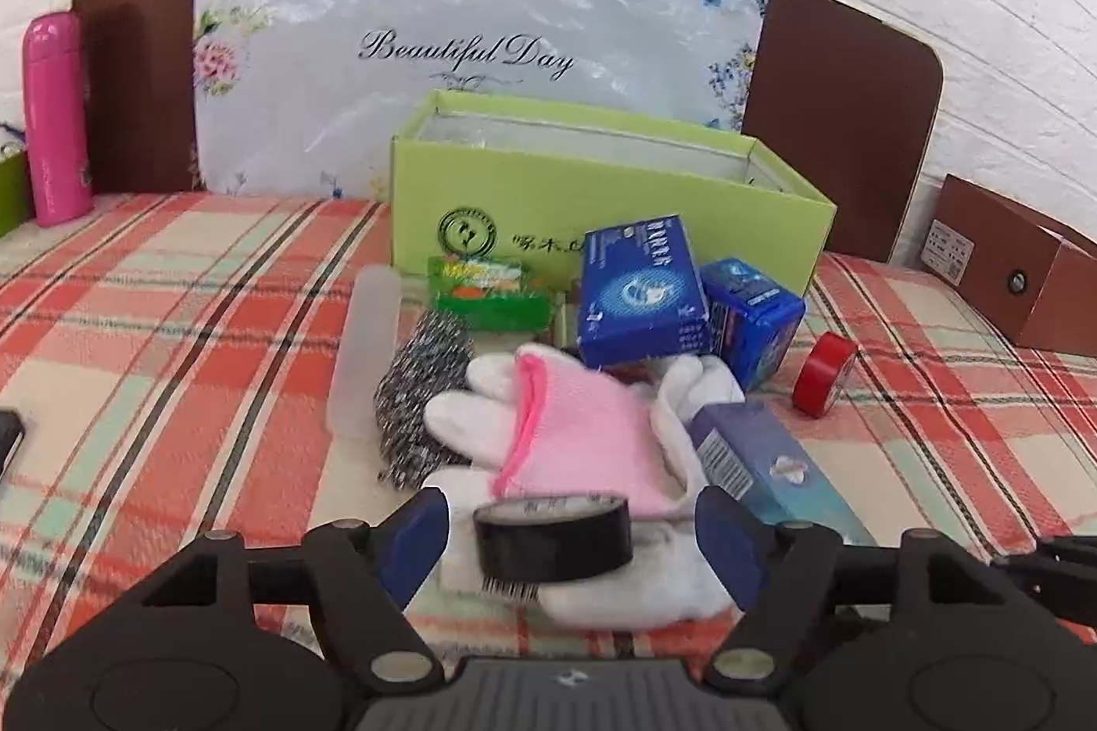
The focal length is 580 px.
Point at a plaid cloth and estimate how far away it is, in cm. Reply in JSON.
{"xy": [189, 312], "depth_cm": 28.0}
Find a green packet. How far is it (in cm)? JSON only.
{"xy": [490, 296], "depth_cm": 28.9}
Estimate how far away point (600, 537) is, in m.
0.138
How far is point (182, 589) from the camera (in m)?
0.073
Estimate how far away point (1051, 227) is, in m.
0.562
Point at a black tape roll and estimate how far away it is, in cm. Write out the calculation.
Location: (553, 539)
Edge pixels: (478, 545), (630, 532)
Size in pixels = √((630 − 478)² + (545 − 532)²) = 153 px
True size ≈ 3.9 cm
Depth = focal length × true size / size in pixels = 580 × 3.9 / 153 = 14.8 cm
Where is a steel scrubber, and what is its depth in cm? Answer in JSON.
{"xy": [424, 398], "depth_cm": 21.2}
